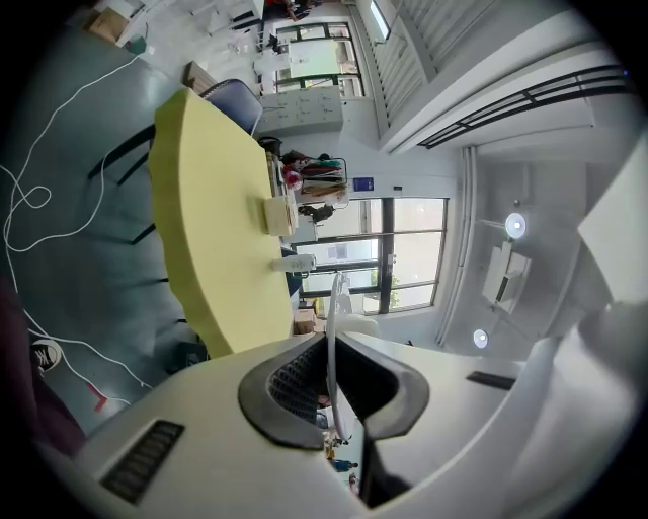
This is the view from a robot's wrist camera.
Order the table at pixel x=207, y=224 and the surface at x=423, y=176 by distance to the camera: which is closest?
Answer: the table at pixel x=207, y=224
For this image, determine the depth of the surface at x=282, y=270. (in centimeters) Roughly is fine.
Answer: 84 centimeters
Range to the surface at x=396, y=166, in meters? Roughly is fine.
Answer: 3.04 meters
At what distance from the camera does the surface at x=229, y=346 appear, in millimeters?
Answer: 391 millimeters
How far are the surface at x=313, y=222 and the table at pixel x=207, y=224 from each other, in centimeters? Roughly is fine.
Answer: 288 centimeters
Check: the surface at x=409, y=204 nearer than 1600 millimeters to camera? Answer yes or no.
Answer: no
